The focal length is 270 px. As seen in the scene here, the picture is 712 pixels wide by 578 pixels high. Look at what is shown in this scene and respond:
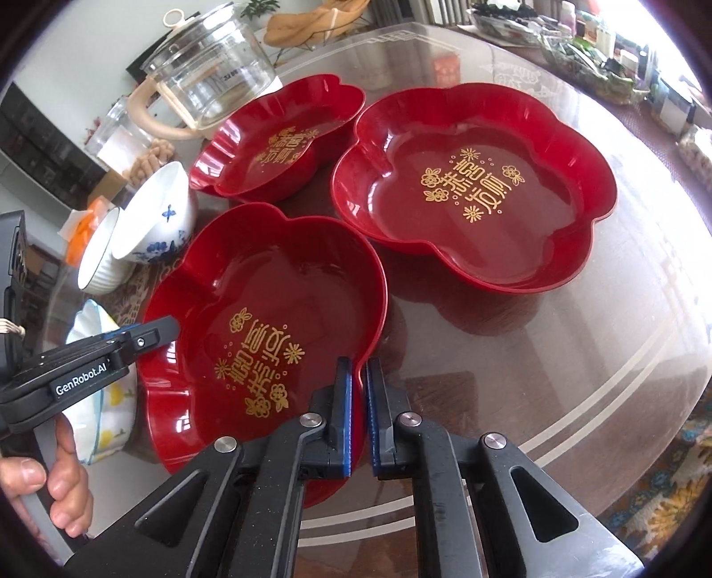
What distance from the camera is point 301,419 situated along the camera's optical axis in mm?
78

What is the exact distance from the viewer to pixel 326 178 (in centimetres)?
20.9

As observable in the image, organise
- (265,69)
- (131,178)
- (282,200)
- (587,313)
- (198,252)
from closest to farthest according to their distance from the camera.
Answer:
(587,313)
(198,252)
(282,200)
(265,69)
(131,178)

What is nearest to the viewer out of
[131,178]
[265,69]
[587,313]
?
[587,313]

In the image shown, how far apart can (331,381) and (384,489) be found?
6.5cm

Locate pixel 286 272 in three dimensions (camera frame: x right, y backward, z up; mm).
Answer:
(-43, -174, 14)

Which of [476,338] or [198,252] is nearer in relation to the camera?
[476,338]

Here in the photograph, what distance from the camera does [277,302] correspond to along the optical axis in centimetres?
16.8

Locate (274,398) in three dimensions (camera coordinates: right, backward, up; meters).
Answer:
(-0.044, -0.145, -0.059)

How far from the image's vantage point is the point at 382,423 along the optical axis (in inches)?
3.08

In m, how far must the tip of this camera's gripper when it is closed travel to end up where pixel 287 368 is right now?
0.043

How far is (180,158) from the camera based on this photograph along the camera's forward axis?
35.3 cm

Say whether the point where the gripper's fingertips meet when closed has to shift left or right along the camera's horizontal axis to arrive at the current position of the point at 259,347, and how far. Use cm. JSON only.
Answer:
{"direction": "left", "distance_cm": 5.8}

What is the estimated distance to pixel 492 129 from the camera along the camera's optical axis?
0.169 metres

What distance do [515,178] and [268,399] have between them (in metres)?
0.215

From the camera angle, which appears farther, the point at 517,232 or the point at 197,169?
the point at 197,169

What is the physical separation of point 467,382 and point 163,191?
32.2 cm

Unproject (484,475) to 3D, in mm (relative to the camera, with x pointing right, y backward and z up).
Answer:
(37, -58, -50)

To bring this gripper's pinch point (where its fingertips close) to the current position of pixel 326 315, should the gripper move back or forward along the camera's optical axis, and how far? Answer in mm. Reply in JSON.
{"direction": "forward", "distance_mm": 25}

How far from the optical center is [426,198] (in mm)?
166

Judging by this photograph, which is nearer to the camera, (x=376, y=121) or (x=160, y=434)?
(x=160, y=434)

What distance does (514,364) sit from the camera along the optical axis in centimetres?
12.0

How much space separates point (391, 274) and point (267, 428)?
0.116 meters

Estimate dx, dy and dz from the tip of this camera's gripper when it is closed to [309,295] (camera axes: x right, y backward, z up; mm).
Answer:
(-26, -33, 36)

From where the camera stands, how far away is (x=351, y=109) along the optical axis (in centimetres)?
20.5

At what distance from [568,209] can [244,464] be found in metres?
0.212

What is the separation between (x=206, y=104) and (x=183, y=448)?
0.405 m
